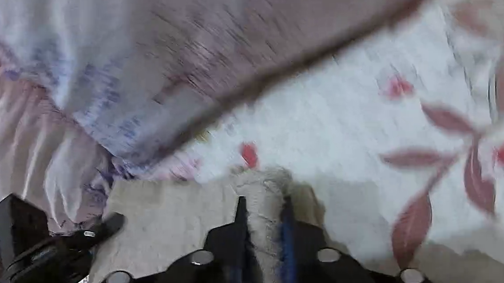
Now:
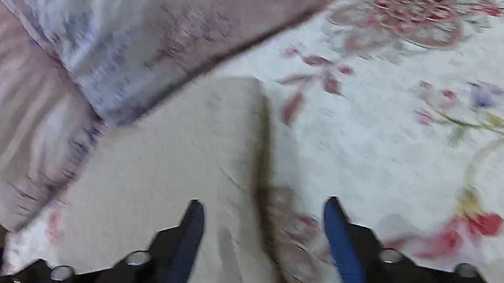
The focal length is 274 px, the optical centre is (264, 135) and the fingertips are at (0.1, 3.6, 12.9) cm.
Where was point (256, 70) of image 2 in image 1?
[341, 121]
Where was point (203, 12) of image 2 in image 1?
[229, 13]
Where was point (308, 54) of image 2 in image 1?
[432, 102]
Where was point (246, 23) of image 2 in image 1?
[311, 23]
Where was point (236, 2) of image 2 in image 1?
out of view
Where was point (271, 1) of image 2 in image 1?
out of view
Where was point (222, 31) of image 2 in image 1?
[268, 41]
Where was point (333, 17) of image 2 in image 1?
[458, 16]
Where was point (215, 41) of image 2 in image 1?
[258, 57]
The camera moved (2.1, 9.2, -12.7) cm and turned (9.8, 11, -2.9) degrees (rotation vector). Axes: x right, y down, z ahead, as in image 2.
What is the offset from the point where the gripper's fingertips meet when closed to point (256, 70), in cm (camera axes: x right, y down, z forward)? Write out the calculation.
Same point in image 1: (341, 121)
Lens distortion: small
Without the rotation = (341, 121) rotated by (-9.8, -11, 2.9) degrees = (286, 170)
Shift in y = 170 − 70 = 100 px
Pixels from centre = 170 − 135 = 35 px
Depth = (focal length × move down − pixels from centre × move ahead) / shift = (274 × 9.2 − 35 × (-12.7)) / 100 = (2520.8 − (-444.5)) / 100 = 2965.3 / 100 = 29.7 cm
Right of the camera = (x − centre x) × depth / focal length = (256 − 264) × 29.7 / 274 = -0.9 cm
Down from the camera = (y − centre y) × depth / focal length = (70 − 135) × 29.7 / 274 = -7.0 cm
Offset = (right, down, depth) − fingertips = (-0.9, -7.0, 29.7) − (0.1, 3.6, 12.9) = (-1.0, -10.6, 16.8) cm
Between the fingers? no
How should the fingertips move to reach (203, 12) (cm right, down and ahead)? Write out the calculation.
Same point in image 1: (229, 13)
Lens distortion: too large to triangulate
Depth ≈ 28.9 cm
Right of the camera ≈ -7.1 cm
Down from the camera ≈ -14.2 cm
Offset = (right, down, depth) − fingertips = (-7.1, -14.2, 28.9) − (0.1, 3.6, 12.9) = (-7.2, -17.8, 16.0) cm
Between the fingers? no
